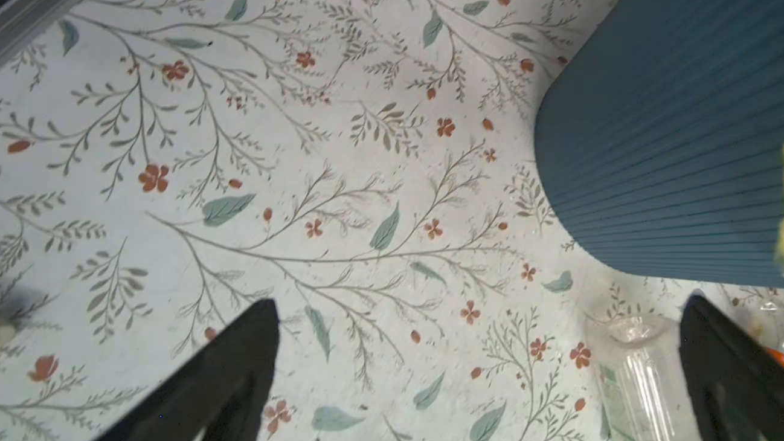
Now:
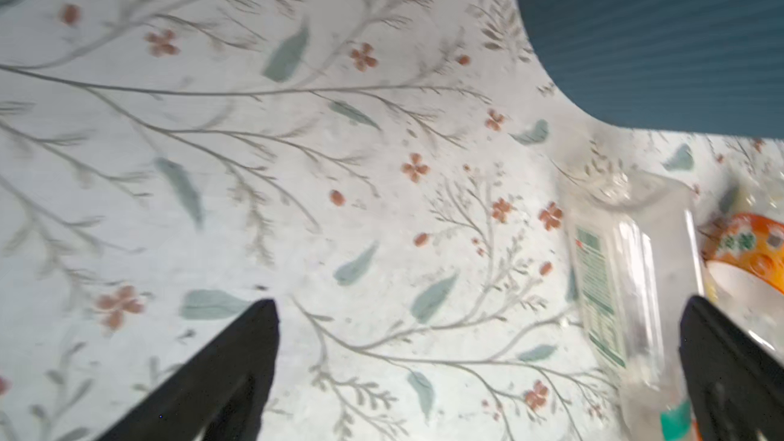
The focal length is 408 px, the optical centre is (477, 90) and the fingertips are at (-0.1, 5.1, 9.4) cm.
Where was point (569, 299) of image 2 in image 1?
[603, 435]
